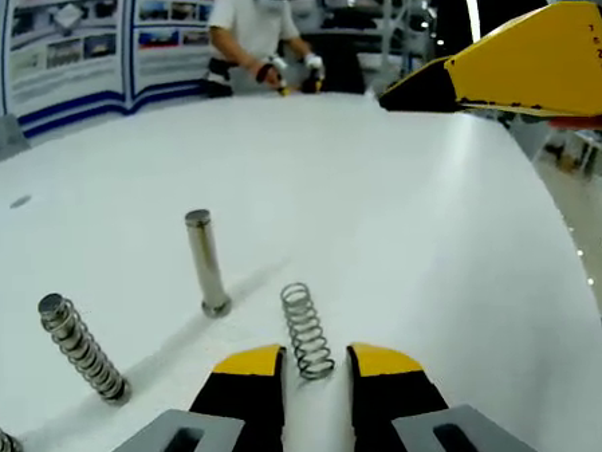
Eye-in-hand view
Of pixel (527, 240) and the bare pin near (204, 263), the more remote from the camera is pixel (527, 240).
Behind pixel (451, 207), at a greater camera distance, sits pixel (137, 106), by 1.55m.
The depth gap between pixel (362, 353) and the farther pixel (401, 4) is 2.23m.
A string stretched from the loose spring near (305, 327) to the bare pin near (204, 263) would measure 0.06m.
Measured from the camera, the loose spring near (305, 327) is 0.14m away.
As the crow flies, pixel (527, 240) to pixel (137, 106) is 2.39m.
